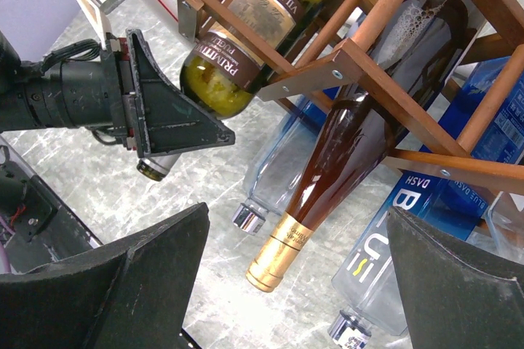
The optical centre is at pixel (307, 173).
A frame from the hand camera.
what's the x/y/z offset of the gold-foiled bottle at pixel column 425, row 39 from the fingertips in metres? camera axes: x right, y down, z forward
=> 0.096, -0.121, 0.090
